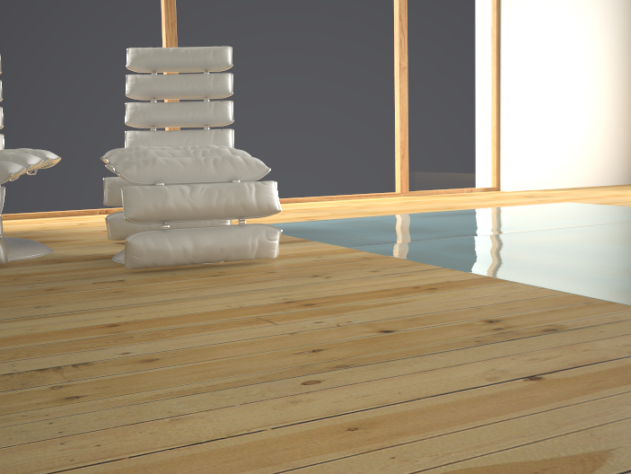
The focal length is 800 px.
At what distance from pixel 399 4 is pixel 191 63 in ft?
8.00

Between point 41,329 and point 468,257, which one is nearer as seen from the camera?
point 41,329

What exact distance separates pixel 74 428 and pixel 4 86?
13.2 ft

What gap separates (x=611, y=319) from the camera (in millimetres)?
1940

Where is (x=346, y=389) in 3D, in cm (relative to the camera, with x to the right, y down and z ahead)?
(6, 27, 143)

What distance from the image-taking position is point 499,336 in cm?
179

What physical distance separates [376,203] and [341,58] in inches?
45.2

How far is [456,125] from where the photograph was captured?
649 centimetres

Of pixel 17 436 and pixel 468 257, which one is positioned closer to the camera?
pixel 17 436

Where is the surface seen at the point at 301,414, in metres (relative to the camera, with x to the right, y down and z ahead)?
(-0.02, 0.29, 1.30)

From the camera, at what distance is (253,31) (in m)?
5.54

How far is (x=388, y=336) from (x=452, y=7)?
16.7ft

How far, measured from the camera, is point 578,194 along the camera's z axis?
6168 millimetres

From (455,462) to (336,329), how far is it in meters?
0.80

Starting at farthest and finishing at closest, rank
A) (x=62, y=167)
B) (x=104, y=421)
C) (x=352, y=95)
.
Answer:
(x=352, y=95), (x=62, y=167), (x=104, y=421)

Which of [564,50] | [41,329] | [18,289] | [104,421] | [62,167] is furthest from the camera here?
[564,50]

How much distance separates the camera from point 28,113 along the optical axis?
16.0ft

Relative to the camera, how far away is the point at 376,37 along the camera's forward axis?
604 centimetres

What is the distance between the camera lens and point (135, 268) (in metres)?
2.75

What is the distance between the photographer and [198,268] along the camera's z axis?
282 cm

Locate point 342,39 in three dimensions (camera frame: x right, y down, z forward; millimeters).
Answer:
(201, -1477, 5897)

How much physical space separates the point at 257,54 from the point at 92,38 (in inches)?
45.5

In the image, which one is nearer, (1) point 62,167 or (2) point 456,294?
(2) point 456,294
